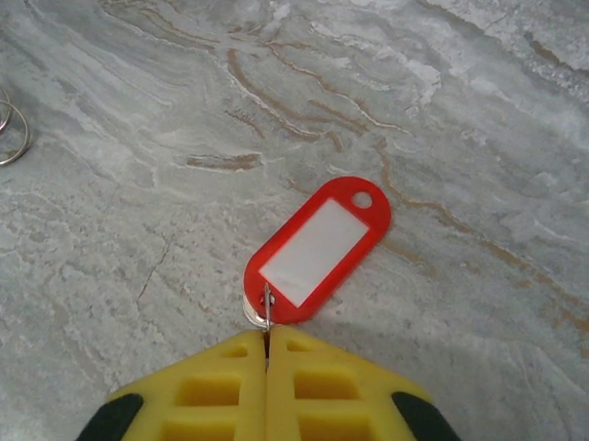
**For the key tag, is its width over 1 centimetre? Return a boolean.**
True

